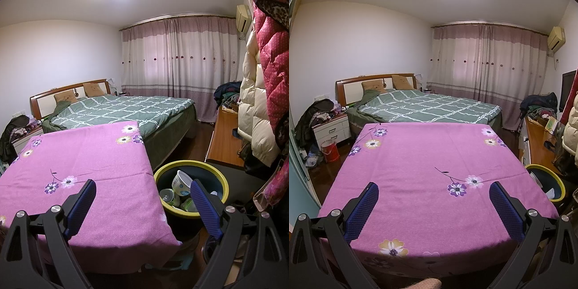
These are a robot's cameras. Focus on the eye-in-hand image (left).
Q: What's the extra depth of the point at (163, 122) beyond the wooden desk at (224, 137)?
A: Depth difference is 1.2 feet.
Q: Compute the depth of the point at (45, 94) in camera coordinates.
A: About 6.2 feet.
Q: which one closer to camera, the pink flowered cloth at (90, 160) or the point at (57, 182)?
A: That's the point at (57, 182).
Q: how far the white tub at (181, 181) from the pink flowered cloth at (90, 160)
A: Around 1.0 feet.
Q: What distance is the white tub at (181, 181) from the camera at?
A: I'd say 1.3 feet.
